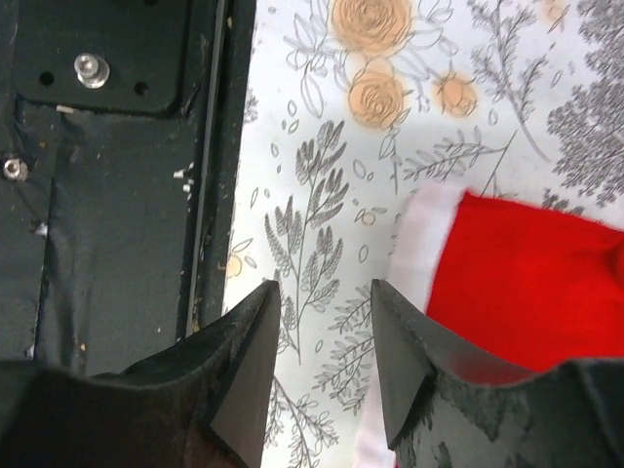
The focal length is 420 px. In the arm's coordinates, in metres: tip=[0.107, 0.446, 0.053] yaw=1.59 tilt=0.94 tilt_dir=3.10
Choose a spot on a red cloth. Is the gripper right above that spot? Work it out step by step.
Red cloth: at (548, 292)
Spot straight below the gripper: (318, 284)
Offset right in the picture ~ 0.107 m
Offset up in the picture ~ -0.005 m
Picture right, in the arm's axes = (cos(yaw), sin(yaw)) = (cos(1.59), sin(1.59)) = (-0.019, 1.000)
Picture up, in the arm's axes = (-sin(yaw), cos(yaw)) = (-1.000, -0.019)
Move = offset right * picture right + offset up * picture up = 0.107 * (-0.019, 1.000) + (-0.005) * (-1.000, -0.019) = (0.003, 0.107) m
Target = tip + move = (0.107, 0.446) + (0.003, 0.107) = (0.110, 0.553) m
Distance to move = sqrt(0.003**2 + 0.107**2) = 0.107 m
Lined up (within 0.02 m)? 0.107 >= 0.02, so no
